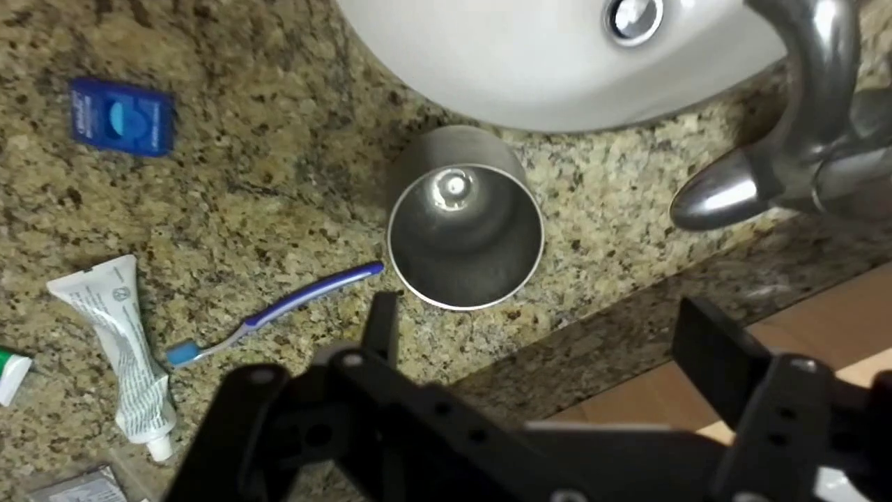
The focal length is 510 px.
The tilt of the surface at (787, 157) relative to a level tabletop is 72°.
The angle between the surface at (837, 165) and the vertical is 11°.
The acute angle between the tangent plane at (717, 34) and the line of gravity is 80°.
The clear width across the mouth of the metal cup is 7cm.
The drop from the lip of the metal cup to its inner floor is 9cm.
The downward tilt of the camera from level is 67°.
